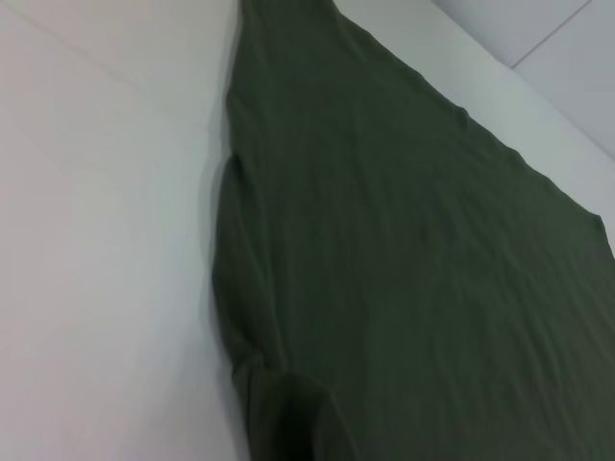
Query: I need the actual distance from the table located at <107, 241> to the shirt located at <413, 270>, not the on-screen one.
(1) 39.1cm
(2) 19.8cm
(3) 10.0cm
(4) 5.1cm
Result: 2
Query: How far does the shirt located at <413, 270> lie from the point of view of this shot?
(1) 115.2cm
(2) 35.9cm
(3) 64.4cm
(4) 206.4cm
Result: 2
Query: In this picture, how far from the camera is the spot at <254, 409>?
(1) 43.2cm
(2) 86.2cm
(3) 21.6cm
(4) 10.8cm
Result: 3
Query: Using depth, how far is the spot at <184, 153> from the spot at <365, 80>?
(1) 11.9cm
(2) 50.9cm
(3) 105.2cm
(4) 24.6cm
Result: 4
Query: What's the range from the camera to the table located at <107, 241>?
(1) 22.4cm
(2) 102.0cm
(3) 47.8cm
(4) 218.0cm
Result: 1
